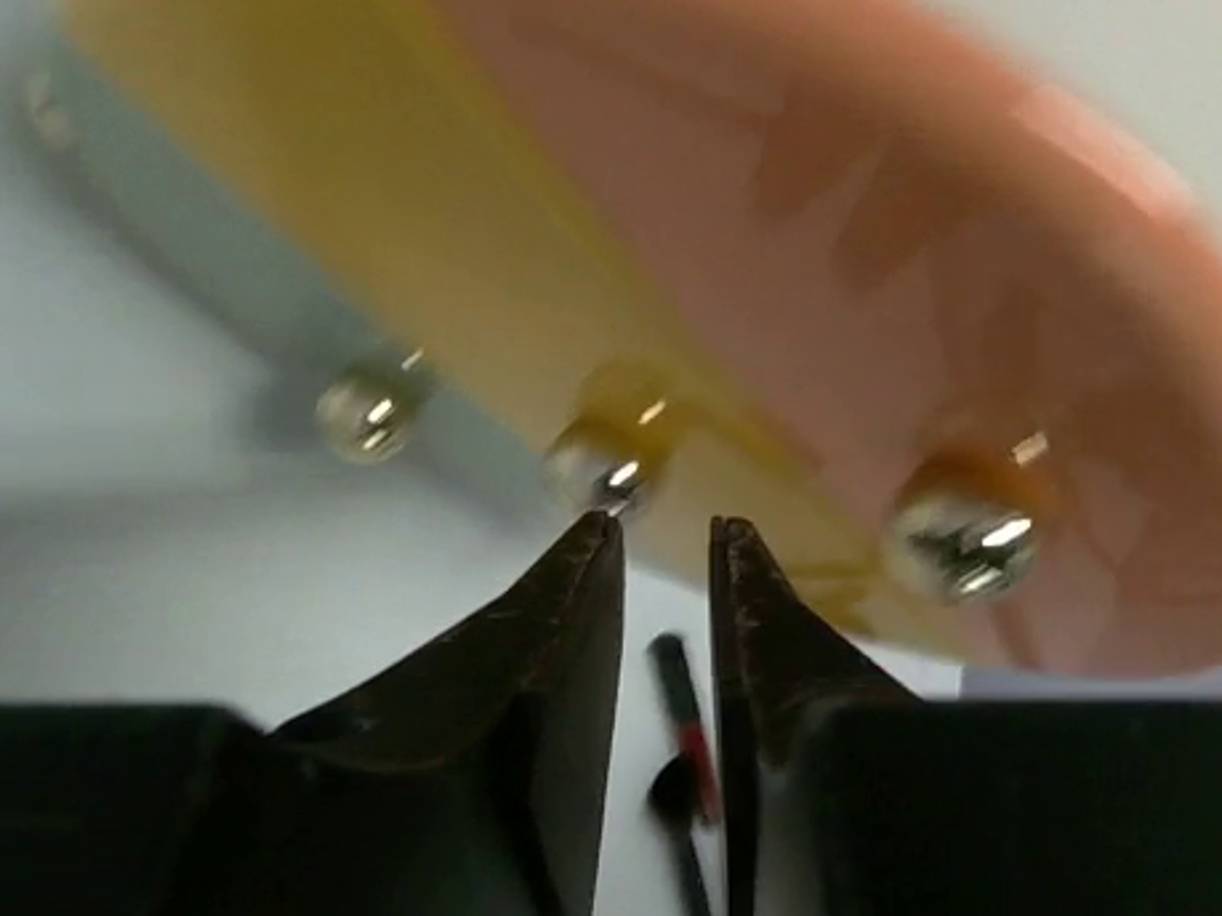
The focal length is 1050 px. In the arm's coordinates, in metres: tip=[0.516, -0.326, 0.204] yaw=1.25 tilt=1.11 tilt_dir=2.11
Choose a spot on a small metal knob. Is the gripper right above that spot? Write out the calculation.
Small metal knob: pixel (962, 549)
Where the gripper would land: (110, 427)
Offset right in the picture ≈ 0.028 m
Offset up in the picture ≈ -0.002 m
Picture right, in the arm's axes = (cos(yaw), sin(yaw)) = (cos(1.25), sin(1.25)) = (0.315, 0.949)
Picture up, in the arm's axes = (-sin(yaw), cos(yaw)) = (-0.949, 0.315)
Move = offset right * picture right + offset up * picture up = 0.028 * (0.315, 0.949) + (-0.002) * (-0.949, 0.315) = (0.011, 0.026) m
New position = tip + move = (0.516, -0.326) + (0.011, 0.026) = (0.527, -0.300) m
Length of the move = sqrt(0.011^2 + 0.026^2) = 0.028 m
Lined up (within 0.02 m)? 0.028 >= 0.02, so no
